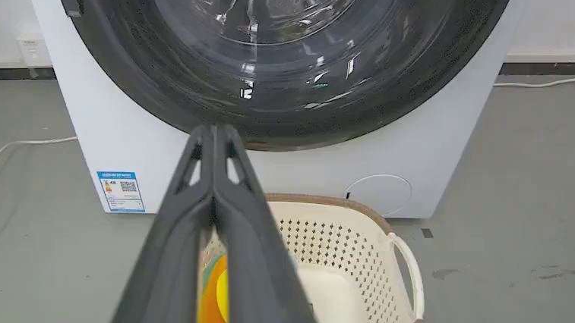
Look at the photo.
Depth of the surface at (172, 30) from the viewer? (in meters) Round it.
It's about 0.45 m away.
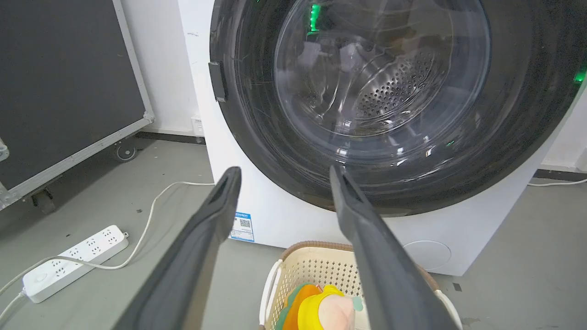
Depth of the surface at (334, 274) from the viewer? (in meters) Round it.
It's about 0.49 m away.
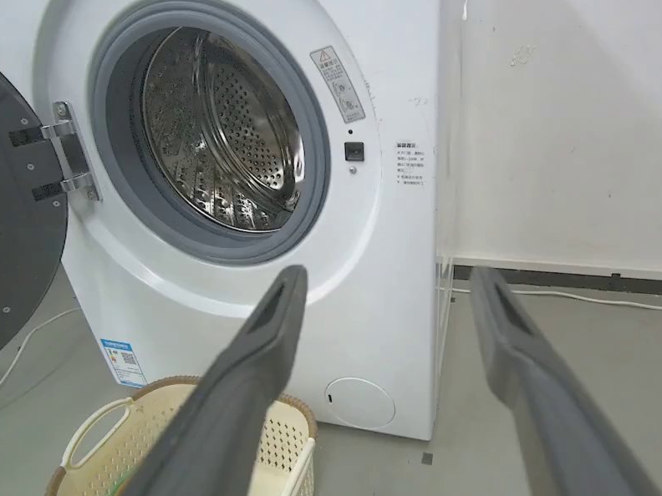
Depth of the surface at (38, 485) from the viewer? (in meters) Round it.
It's about 0.68 m away.
